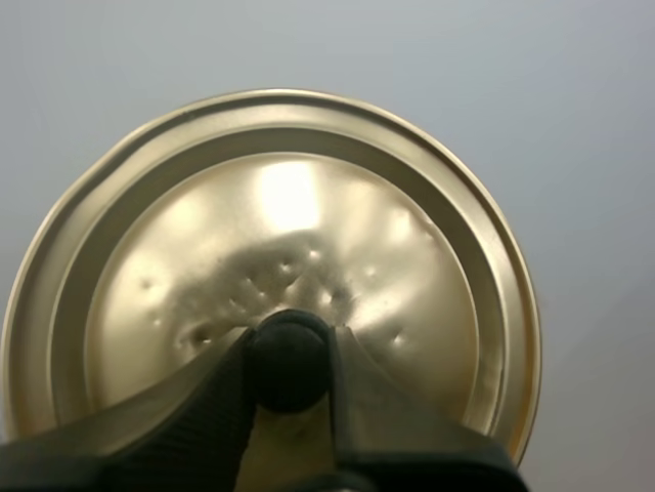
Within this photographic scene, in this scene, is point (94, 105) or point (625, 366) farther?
point (625, 366)

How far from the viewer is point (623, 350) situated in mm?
412

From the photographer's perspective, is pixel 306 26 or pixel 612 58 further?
pixel 612 58

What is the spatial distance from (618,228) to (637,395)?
19.6 cm

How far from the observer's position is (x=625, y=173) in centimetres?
36.8

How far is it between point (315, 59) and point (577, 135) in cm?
24.0

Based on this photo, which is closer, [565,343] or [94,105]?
[94,105]

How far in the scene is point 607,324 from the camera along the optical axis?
1.312ft

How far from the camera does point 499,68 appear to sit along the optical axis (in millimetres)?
326

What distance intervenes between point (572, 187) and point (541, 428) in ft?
0.83

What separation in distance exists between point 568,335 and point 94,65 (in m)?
0.47

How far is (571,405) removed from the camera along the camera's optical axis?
41.5 centimetres

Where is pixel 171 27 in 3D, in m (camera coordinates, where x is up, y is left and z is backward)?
(0.152, 0.114, -0.275)

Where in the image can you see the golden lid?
(272, 256)

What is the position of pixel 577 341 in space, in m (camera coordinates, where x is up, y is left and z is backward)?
(-0.097, -0.244, -0.397)

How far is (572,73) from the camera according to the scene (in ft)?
1.11

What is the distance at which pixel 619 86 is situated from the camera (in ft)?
1.15

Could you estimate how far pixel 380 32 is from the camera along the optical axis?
0.992 feet
